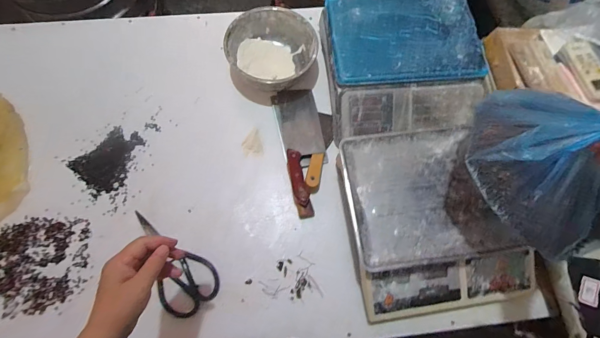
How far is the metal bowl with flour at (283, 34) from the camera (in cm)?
75.1
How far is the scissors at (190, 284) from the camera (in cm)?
62.4
